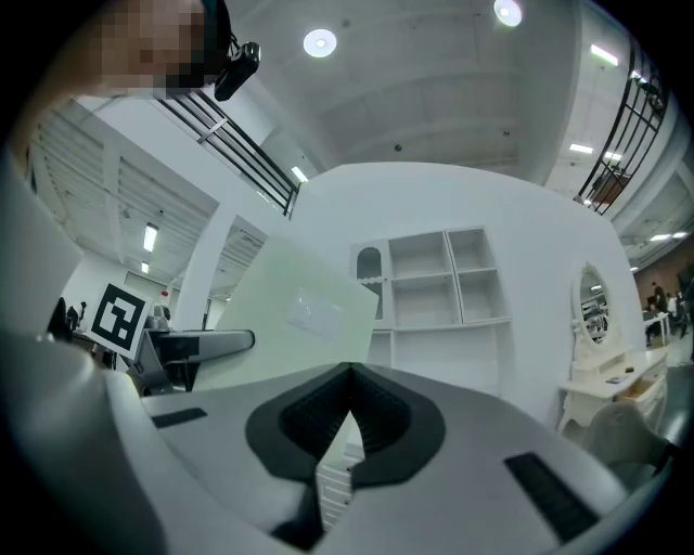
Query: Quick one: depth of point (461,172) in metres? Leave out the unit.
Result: 1.40
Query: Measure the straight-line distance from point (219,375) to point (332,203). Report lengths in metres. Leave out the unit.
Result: 2.17
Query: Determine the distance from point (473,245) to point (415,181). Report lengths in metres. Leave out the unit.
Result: 0.99
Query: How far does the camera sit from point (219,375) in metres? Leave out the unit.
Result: 0.14
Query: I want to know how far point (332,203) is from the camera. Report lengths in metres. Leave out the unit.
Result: 2.01
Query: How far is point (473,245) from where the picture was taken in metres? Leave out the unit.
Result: 1.09
